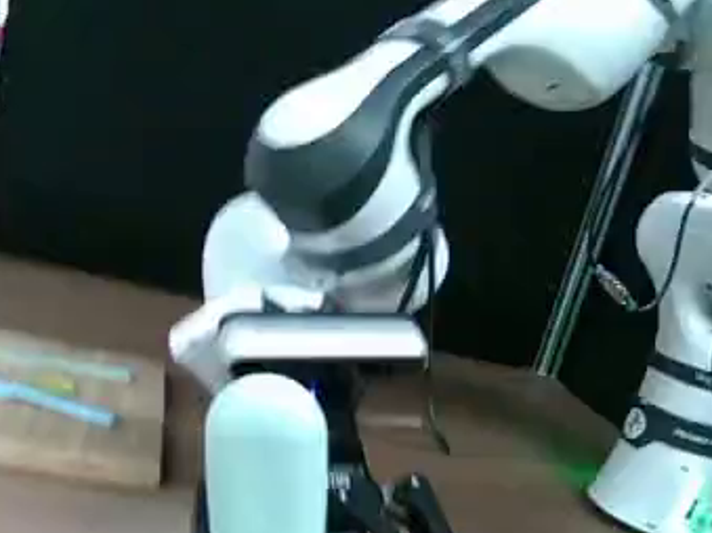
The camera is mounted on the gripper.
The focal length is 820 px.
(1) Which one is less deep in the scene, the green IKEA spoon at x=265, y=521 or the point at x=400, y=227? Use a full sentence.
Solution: Of the green IKEA spoon at x=265, y=521 and the point at x=400, y=227, the shallower in depth is the green IKEA spoon at x=265, y=521.
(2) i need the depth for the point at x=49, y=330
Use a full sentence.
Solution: The camera sees the point at x=49, y=330 at a depth of 1061 millimetres.
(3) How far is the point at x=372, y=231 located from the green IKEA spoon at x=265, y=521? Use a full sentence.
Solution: The vector from the point at x=372, y=231 to the green IKEA spoon at x=265, y=521 has a length of 381 millimetres.
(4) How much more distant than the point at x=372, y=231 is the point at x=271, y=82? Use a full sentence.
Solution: Relative to the camera, the point at x=271, y=82 is deeper than the point at x=372, y=231 by 889 millimetres.
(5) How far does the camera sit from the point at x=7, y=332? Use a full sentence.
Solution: The range from the camera to the point at x=7, y=332 is 1010 millimetres.
